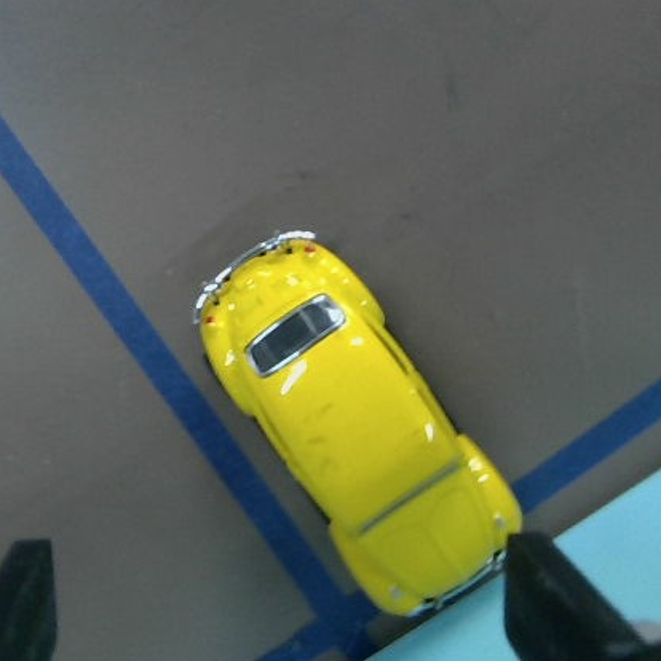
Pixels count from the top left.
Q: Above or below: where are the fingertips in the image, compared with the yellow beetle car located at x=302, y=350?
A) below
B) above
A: A)
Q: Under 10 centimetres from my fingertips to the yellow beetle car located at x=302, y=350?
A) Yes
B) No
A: A)
